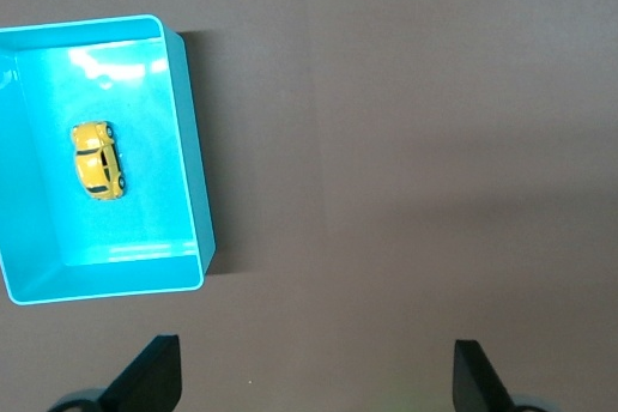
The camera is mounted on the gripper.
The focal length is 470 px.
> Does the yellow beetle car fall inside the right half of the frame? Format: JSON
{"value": "no"}
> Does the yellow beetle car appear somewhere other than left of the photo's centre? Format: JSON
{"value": "no"}
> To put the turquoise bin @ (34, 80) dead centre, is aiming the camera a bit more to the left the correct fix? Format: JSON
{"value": "yes"}
